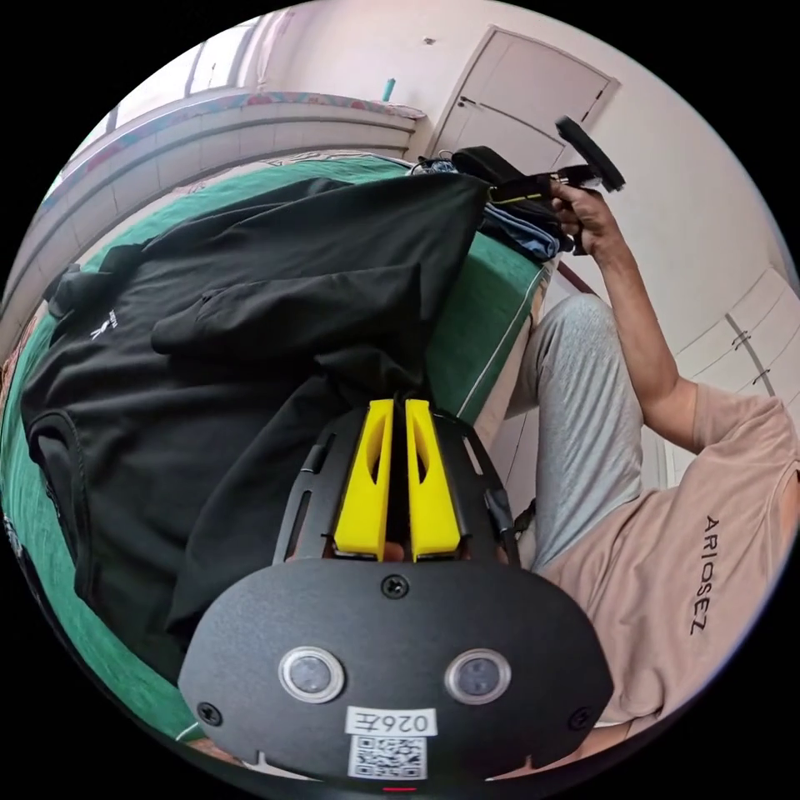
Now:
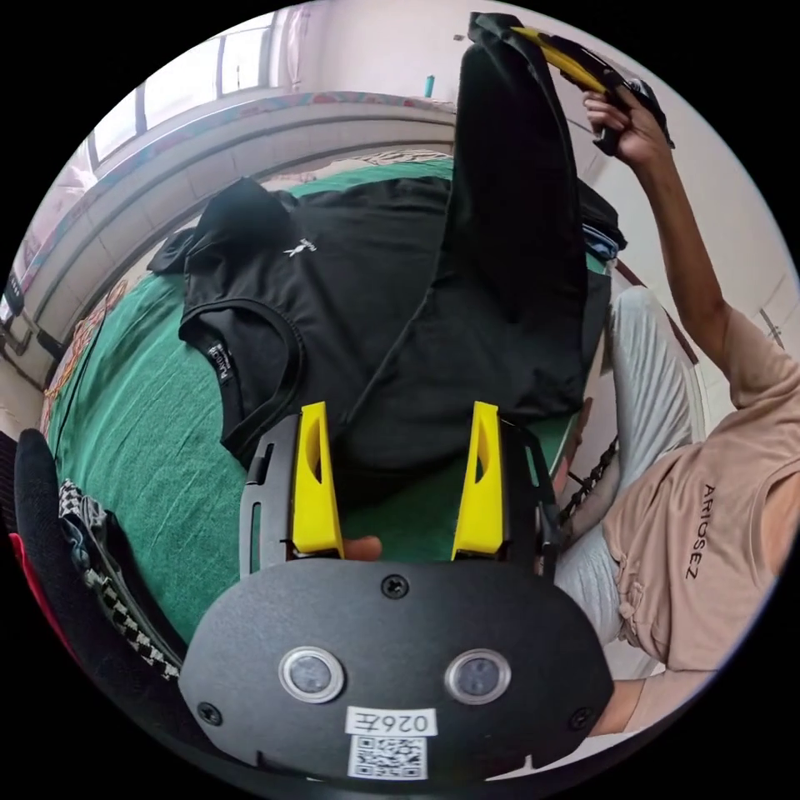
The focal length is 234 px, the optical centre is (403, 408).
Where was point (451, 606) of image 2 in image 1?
on the gripper
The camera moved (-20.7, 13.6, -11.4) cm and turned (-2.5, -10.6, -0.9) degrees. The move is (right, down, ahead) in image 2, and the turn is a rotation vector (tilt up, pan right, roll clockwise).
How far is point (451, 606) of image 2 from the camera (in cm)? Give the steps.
Match in image 1: it moves with the camera, so can't triangulate
Depth by eye: about 4.2 cm
